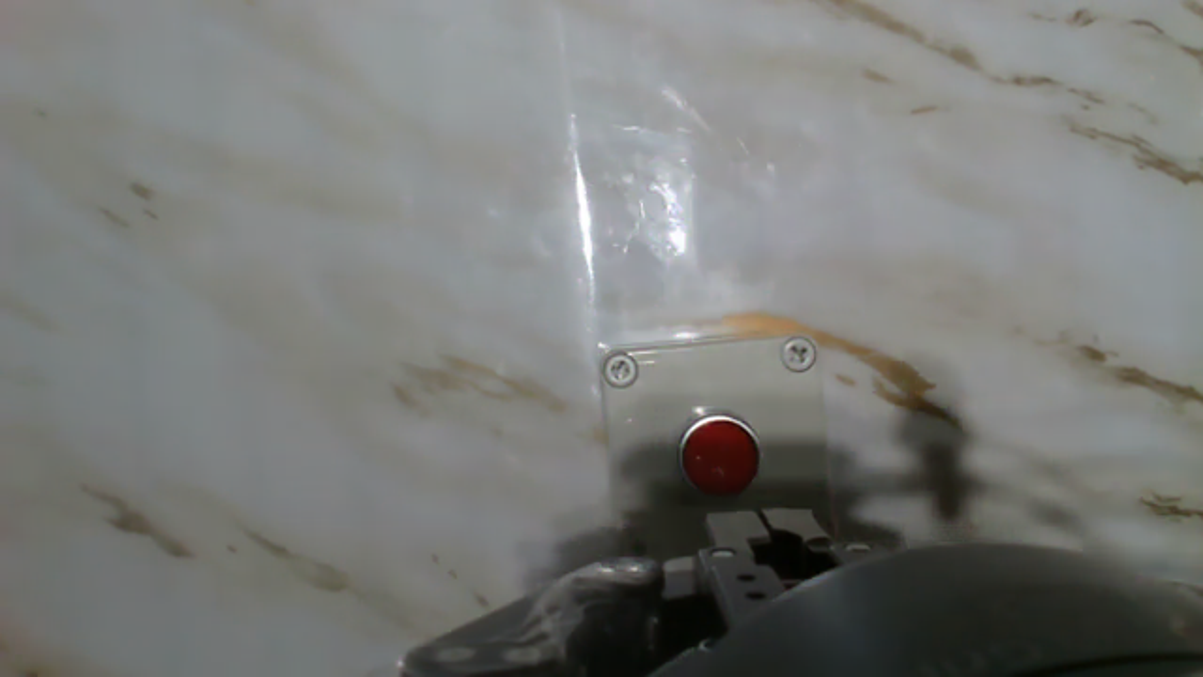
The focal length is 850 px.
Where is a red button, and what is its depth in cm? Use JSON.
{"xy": [717, 454], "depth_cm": 27.5}
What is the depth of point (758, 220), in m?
0.365
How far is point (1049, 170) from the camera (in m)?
0.362
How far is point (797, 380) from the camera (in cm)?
28.3
